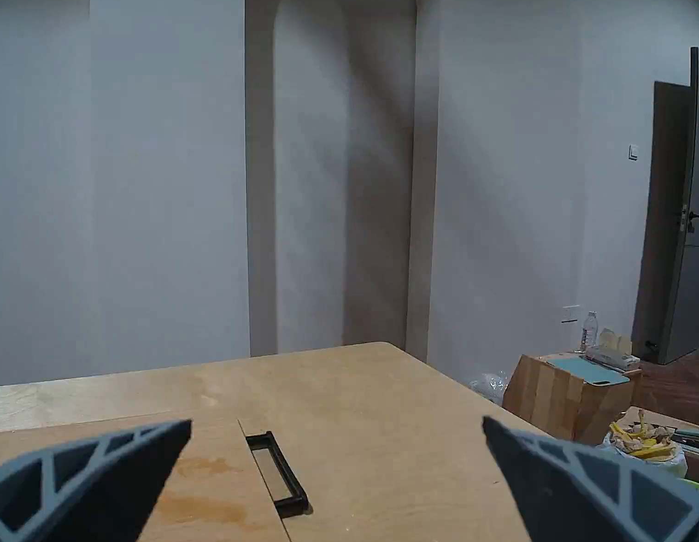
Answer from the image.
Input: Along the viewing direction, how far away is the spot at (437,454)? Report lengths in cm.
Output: 43 cm.
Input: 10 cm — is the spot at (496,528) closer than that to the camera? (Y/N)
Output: N.
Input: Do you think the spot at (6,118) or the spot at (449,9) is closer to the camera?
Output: The spot at (6,118).
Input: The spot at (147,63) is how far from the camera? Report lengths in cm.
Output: 138 cm.
